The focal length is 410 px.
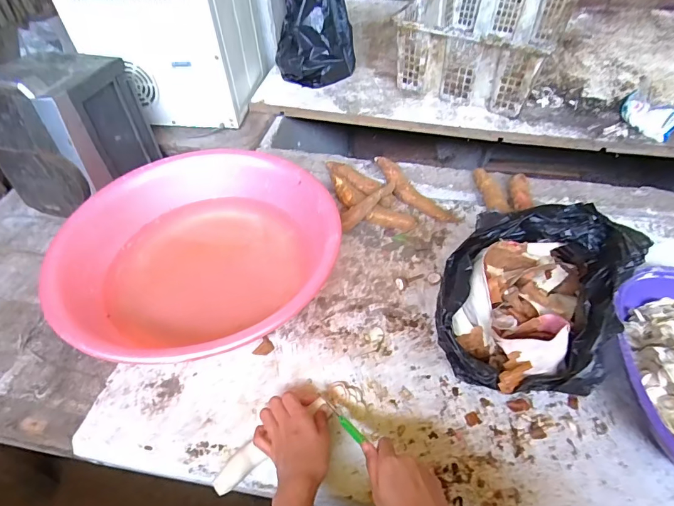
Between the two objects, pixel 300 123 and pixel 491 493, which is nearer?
pixel 491 493

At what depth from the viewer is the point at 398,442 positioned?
0.507 meters

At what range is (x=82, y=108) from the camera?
682mm

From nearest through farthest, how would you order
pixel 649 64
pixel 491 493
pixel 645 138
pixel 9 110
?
pixel 491 493 → pixel 9 110 → pixel 645 138 → pixel 649 64

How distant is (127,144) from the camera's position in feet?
2.605

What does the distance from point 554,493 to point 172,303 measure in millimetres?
584

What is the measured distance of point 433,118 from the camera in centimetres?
91.5

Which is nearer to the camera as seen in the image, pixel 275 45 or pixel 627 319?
pixel 627 319

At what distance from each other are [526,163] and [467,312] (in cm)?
142.5

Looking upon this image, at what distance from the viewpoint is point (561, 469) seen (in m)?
0.481

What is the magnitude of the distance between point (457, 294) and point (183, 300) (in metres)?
0.435

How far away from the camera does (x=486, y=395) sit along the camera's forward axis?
1.778ft

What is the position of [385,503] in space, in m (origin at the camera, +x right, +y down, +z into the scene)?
(0.047, 0.242, 0.395)

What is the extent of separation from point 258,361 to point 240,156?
0.363m

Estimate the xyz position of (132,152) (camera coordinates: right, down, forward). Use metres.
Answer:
(-0.407, -0.199, 0.811)

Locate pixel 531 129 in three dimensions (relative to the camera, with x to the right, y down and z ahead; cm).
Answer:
(42.3, -26.8, 88.7)

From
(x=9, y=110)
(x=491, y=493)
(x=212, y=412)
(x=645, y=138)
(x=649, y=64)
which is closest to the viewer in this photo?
(x=491, y=493)

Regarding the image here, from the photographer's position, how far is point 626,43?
3.778ft

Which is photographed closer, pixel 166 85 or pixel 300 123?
pixel 166 85

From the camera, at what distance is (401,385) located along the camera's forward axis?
55.5 cm

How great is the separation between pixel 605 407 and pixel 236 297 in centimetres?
55.4

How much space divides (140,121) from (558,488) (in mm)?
907

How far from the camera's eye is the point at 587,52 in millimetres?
1129
